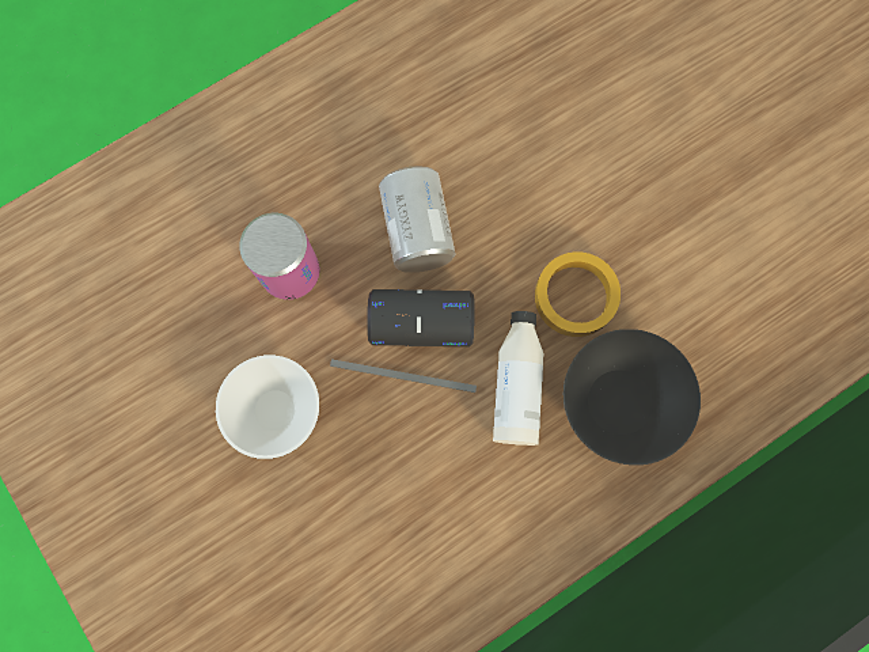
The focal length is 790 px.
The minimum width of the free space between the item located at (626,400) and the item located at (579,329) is 22 millimetres.
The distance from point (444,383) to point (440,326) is 81 millimetres.
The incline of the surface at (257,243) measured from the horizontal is 0°.
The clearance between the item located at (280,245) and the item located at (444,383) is 86 millimetres.
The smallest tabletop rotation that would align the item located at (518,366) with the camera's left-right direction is 85°.
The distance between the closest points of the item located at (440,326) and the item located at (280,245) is 71 millimetres.
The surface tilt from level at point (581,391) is 41°.
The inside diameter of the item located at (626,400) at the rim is 150 millimetres.
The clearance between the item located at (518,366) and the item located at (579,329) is 10 millimetres.
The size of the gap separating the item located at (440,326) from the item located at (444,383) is 28 millimetres.
